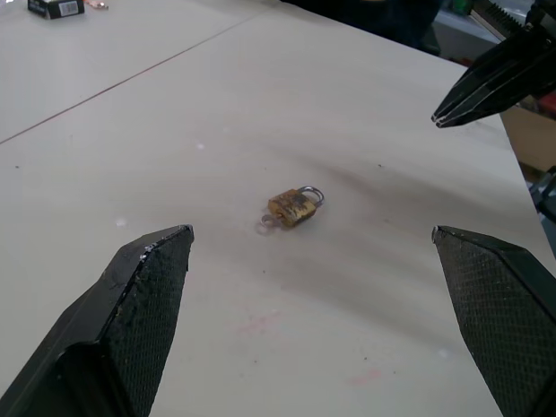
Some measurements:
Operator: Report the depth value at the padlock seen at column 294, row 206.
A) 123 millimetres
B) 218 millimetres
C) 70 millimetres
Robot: B) 218 millimetres
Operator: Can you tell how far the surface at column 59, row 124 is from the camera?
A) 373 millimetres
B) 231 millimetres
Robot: B) 231 millimetres
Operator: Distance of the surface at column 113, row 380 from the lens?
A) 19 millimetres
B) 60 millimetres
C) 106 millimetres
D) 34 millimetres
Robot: B) 60 millimetres
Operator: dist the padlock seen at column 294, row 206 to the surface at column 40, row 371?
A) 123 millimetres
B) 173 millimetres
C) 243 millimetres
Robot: B) 173 millimetres
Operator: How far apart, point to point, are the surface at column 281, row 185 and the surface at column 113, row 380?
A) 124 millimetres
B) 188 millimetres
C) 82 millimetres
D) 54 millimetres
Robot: B) 188 millimetres
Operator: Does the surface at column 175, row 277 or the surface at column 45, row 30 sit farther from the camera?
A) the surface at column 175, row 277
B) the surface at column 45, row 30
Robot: B) the surface at column 45, row 30
